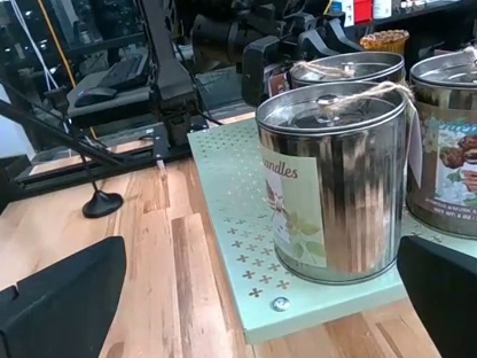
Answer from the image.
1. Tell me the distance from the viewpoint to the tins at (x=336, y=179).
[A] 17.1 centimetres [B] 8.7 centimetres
A
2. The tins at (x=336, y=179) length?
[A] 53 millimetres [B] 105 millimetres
B
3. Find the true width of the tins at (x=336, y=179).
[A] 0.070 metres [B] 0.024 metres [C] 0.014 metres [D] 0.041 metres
A
